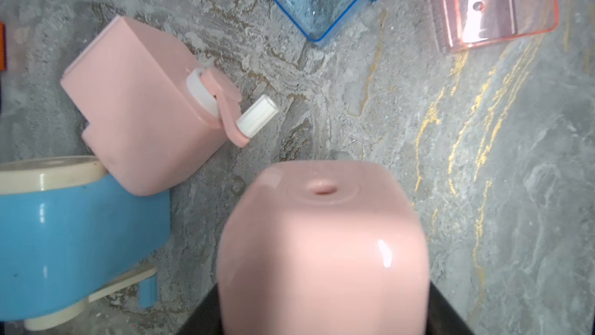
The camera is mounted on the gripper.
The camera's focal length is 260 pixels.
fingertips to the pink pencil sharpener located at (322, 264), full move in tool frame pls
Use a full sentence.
Seen from the gripper's frame, the fingertips reach the pink pencil sharpener located at (322, 264) by moving 0.0 inches left, 1.4 inches up and 0.8 inches back.
